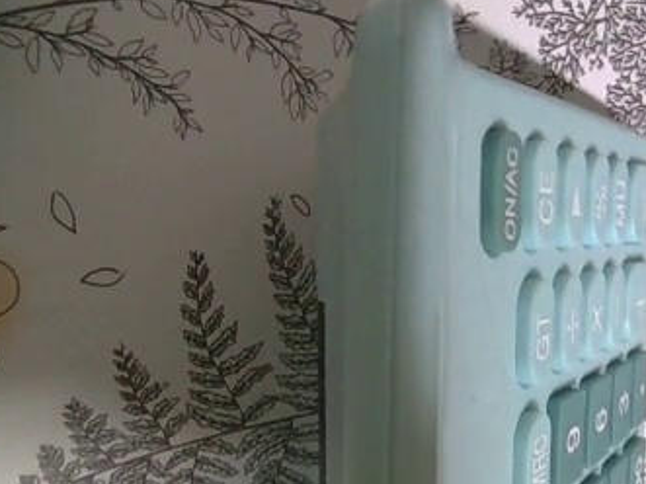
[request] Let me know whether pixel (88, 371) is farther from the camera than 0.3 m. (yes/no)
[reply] No.
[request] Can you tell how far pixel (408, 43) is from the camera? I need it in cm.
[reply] 6.5 cm.
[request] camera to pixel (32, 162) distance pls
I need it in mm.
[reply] About 125 mm from the camera.
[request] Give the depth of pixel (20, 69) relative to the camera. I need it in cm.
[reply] Pixel (20, 69) sits about 12.3 cm away.
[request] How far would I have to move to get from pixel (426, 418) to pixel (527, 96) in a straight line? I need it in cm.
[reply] I get 6.1 cm.
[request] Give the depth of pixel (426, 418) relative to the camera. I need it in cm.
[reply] About 6.3 cm from the camera.
